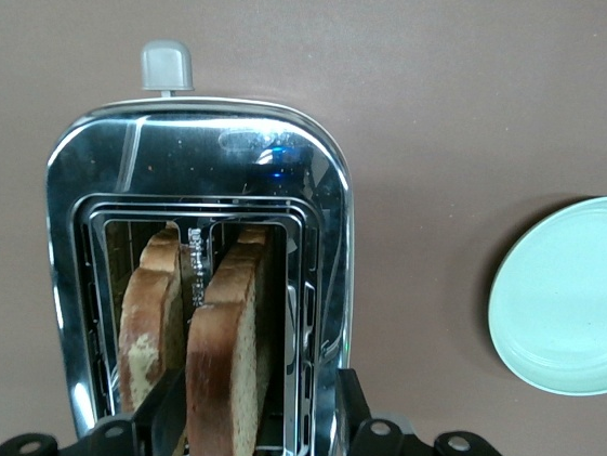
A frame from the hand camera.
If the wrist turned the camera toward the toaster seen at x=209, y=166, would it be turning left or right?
Left
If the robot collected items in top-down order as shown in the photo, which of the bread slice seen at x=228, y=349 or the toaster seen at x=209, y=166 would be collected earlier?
The toaster
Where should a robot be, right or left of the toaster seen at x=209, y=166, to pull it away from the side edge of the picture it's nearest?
Right
